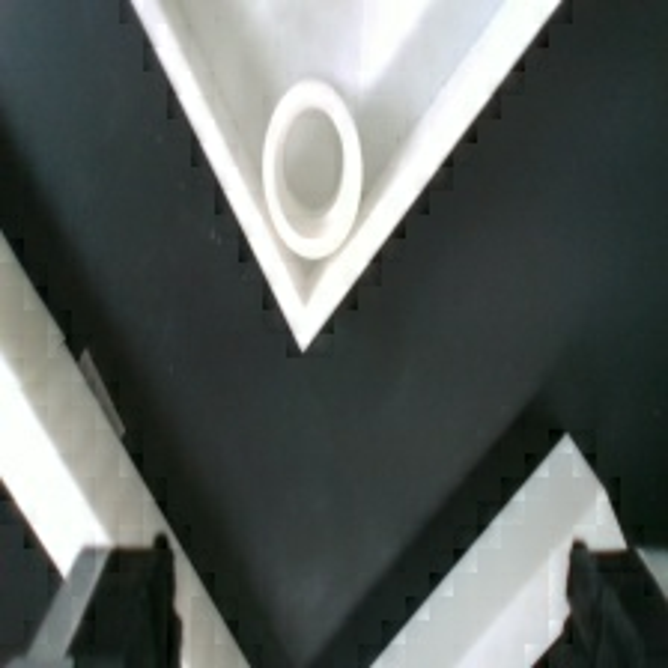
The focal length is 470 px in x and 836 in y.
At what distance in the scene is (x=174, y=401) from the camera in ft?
0.63

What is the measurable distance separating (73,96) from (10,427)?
6.8 centimetres

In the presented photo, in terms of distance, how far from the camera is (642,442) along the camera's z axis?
0.20 m

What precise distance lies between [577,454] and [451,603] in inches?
2.38

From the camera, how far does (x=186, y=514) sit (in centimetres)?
20.0

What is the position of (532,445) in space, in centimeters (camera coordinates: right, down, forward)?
(8.1, 2.8, 19.9)

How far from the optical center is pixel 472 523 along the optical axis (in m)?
0.20

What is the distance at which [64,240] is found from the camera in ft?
0.58

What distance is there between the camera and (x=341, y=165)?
0.17 m

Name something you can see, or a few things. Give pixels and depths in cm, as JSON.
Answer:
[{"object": "tray", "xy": [210, 120], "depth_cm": 14.0}, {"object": "round socket", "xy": [314, 165], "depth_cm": 17.0}]

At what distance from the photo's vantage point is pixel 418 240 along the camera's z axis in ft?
0.60

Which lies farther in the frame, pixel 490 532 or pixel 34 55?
pixel 490 532

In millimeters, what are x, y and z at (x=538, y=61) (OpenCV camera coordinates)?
(72, -55, 172)

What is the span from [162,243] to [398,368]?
96mm

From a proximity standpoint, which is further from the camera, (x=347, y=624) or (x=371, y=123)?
(x=347, y=624)

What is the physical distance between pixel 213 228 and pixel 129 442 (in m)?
0.06

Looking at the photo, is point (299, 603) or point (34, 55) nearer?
point (34, 55)

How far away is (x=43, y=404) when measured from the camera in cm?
16.2
